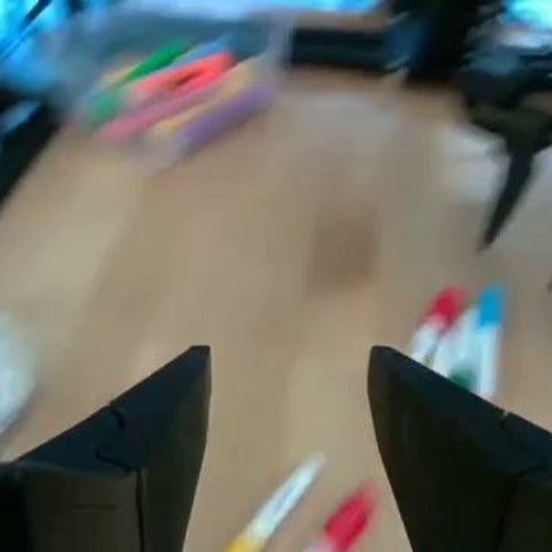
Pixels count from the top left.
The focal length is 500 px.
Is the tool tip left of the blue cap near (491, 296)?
Yes.

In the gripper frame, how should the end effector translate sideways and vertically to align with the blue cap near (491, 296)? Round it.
Right 15 cm, down 6 cm.

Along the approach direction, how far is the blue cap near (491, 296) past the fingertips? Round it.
21 cm.

